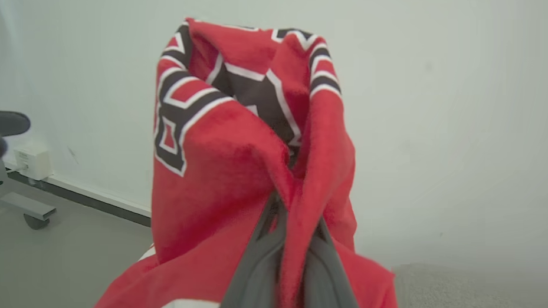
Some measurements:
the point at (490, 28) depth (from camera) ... 0.47 m.
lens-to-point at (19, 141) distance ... 0.90 m.
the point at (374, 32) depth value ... 0.53 m.
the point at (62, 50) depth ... 0.77 m.
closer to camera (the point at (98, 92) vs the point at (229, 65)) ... The point at (229, 65).
